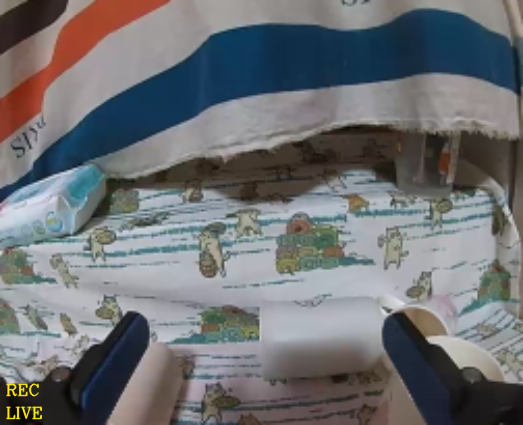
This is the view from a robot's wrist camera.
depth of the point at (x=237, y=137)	228 millimeters
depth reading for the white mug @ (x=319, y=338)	213 millimeters
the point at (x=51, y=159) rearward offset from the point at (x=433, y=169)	68 millimeters
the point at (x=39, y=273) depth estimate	276 millimeters
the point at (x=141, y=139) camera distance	299 millimeters
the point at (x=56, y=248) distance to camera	269 millimeters
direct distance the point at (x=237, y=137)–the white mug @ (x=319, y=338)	180 millimeters
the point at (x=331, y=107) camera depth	261 millimeters
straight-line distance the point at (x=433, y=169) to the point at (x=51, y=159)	501 millimeters
